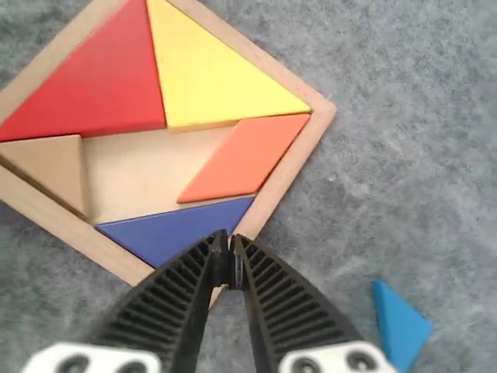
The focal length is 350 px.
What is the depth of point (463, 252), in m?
0.189
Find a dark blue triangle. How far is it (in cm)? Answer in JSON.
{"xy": [175, 228], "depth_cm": 15.0}
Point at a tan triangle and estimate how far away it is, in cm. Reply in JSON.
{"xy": [50, 167], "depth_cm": 14.2}
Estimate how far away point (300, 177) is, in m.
0.175
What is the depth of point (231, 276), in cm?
12.1
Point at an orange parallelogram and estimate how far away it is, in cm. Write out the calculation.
Location: (244, 155)
Edges: (222, 142), (266, 176)
Apparent size = √((266 − 222)² + (176 − 142)²) = 56 px
Physical size ≈ 2.6 cm
Distance from the camera = focal length × physical size / apparent size = 350 × 2.6 / 56 = 16.2 cm
